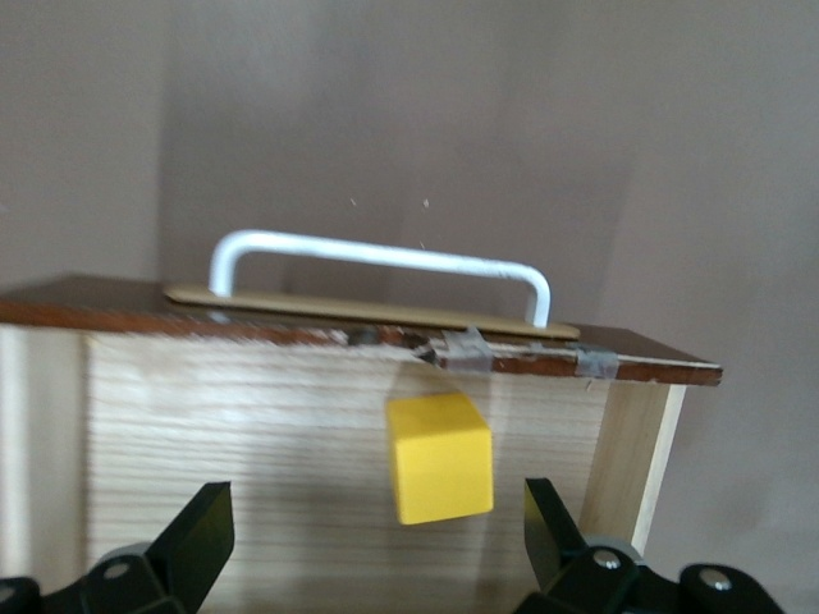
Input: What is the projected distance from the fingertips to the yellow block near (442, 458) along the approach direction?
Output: 7.6 cm.
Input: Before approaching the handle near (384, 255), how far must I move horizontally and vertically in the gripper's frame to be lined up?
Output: 0.2 cm left and 7.6 cm up.
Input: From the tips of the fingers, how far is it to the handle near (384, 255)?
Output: 11.2 cm.
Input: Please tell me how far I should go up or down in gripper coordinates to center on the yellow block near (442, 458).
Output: 2.3 cm down.
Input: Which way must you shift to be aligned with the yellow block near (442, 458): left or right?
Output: Right.
